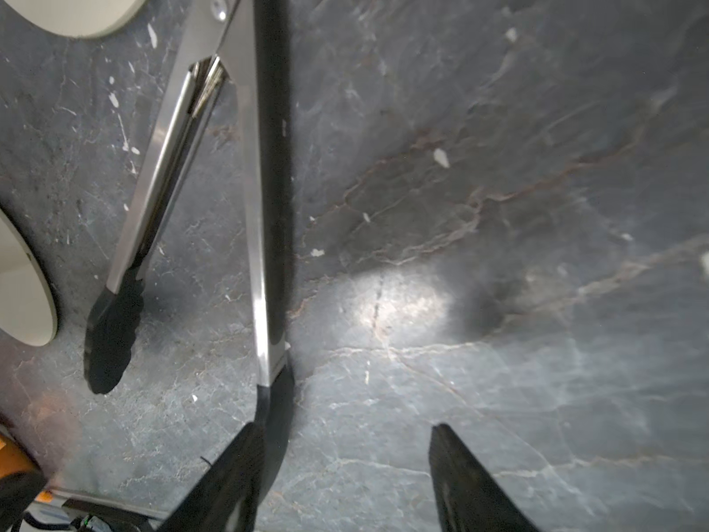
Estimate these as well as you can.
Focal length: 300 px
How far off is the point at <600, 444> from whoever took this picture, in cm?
It's 11.9 cm away.

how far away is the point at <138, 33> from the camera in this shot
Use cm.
Around 11.6 cm.

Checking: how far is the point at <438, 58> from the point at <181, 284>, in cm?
Close to 15.8 cm.

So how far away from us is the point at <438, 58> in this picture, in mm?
The camera is 89 mm from the point at <438, 58>.

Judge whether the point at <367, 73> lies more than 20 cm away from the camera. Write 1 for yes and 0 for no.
0

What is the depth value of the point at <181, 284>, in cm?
About 16.4 cm from the camera.

